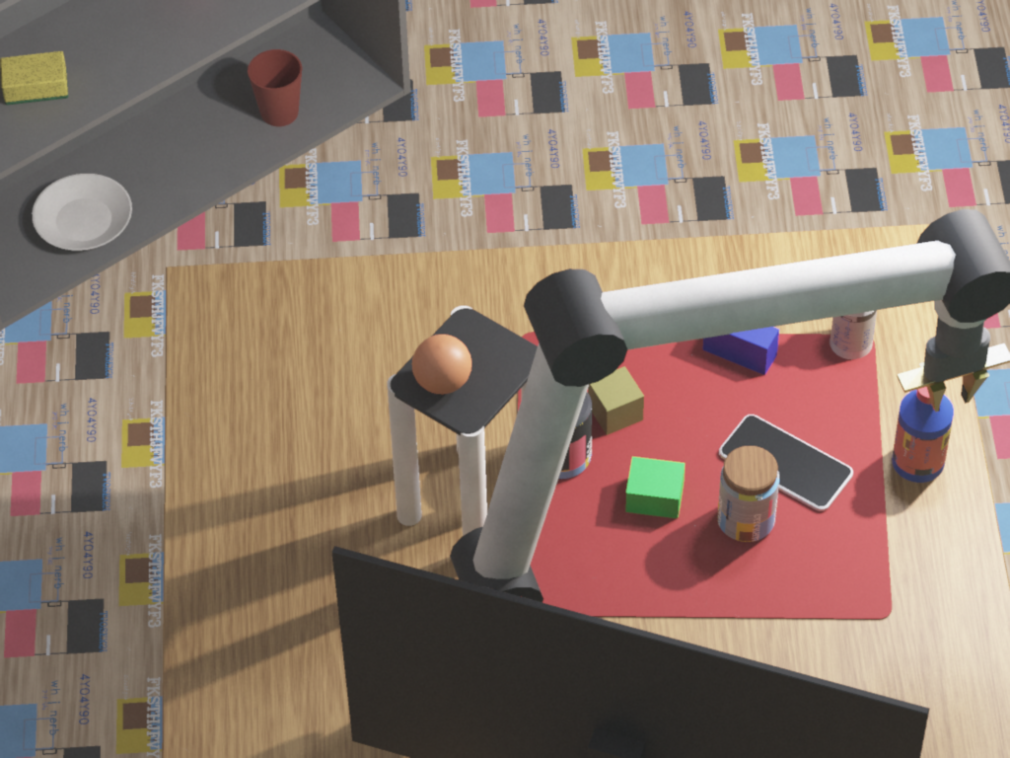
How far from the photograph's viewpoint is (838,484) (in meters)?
3.672

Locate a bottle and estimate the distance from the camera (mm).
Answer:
(921, 437), 3611 mm

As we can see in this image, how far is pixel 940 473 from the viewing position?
368.9cm

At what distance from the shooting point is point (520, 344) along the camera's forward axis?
348.0 cm

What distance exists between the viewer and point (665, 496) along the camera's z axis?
3624 millimetres

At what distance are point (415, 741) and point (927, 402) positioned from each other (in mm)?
746

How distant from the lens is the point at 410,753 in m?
3.345

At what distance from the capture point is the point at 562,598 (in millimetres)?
3590

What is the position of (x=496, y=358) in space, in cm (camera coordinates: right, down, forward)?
(-1.0, -2.3, 346.9)

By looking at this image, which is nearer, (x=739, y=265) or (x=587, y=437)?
(x=587, y=437)

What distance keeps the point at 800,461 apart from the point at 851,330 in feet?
0.597

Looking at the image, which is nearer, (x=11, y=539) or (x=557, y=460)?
(x=557, y=460)

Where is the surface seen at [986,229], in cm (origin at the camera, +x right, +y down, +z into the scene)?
(50.2, -15.6, 318.0)

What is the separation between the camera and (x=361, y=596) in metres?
3.113

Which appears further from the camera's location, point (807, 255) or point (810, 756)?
point (807, 255)

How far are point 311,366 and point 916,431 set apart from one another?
75.9 cm

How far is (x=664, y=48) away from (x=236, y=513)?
163.5 cm

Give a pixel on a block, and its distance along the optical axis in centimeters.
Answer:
(747,347), 375.6 centimeters

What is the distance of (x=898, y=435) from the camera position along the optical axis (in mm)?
3647
